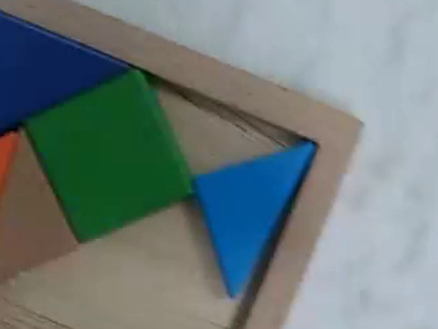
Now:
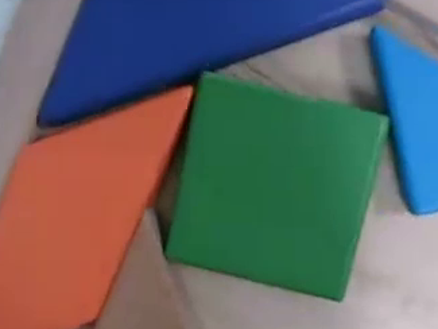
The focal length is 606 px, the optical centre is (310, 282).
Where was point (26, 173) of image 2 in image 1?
out of view
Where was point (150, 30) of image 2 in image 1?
out of view
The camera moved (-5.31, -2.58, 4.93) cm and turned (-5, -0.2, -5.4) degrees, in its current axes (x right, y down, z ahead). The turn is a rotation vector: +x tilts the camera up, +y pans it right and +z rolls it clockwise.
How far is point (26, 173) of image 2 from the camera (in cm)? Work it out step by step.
Match in image 1: out of view, so can't triangulate
Depth ~ 11.8 cm
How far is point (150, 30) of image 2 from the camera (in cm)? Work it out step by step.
Match in image 1: out of view, so can't triangulate
Depth ~ 11.0 cm
